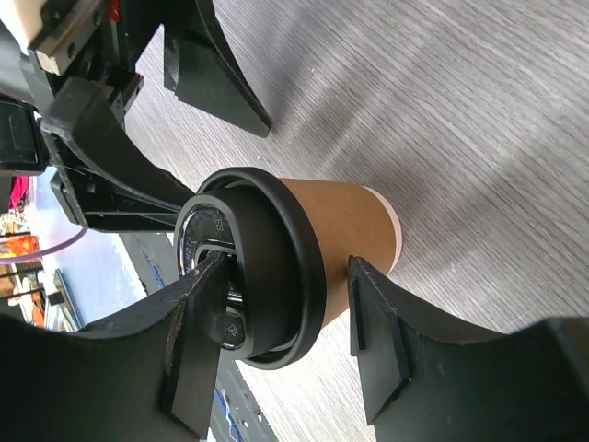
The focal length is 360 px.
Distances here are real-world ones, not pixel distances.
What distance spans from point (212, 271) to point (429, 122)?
0.434 ft

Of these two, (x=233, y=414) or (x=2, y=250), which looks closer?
(x=233, y=414)

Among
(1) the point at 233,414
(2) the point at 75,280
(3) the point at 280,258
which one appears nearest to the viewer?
(3) the point at 280,258

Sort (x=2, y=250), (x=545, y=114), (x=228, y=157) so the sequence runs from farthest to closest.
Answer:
(x=2, y=250) → (x=228, y=157) → (x=545, y=114)

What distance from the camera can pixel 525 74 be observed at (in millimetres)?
151

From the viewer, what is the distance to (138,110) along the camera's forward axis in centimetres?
40.2

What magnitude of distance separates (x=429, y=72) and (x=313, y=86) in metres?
0.076

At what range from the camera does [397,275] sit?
209 millimetres

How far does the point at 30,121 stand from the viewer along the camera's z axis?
42.2 centimetres

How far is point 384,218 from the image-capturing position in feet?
0.616

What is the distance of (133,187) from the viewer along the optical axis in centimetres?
15.5

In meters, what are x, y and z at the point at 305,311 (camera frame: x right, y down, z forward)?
(0.003, 0.033, 0.129)

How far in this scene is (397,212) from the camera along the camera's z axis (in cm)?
20.2

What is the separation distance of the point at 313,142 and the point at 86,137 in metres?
0.141

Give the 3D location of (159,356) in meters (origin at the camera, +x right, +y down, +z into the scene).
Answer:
(-0.026, 0.026, 0.069)

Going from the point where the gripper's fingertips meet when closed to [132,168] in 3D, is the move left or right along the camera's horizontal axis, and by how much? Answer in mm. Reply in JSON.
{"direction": "left", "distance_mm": 67}

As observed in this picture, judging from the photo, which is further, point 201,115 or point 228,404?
point 228,404

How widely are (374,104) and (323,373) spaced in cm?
18.8

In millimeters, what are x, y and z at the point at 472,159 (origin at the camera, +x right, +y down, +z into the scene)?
(84, -29, 171)

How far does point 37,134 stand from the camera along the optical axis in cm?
43.0

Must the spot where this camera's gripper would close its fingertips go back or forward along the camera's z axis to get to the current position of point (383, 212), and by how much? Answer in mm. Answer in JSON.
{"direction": "forward", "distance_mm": 41}

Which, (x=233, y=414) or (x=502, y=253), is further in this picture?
(x=233, y=414)

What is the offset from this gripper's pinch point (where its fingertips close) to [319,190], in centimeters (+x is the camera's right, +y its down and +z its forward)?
(1.4, -3.2, 1.3)

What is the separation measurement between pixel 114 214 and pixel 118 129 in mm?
56

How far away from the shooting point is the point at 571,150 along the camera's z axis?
145 mm

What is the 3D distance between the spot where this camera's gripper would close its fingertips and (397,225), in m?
0.078

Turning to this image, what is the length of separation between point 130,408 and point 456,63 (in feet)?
0.603
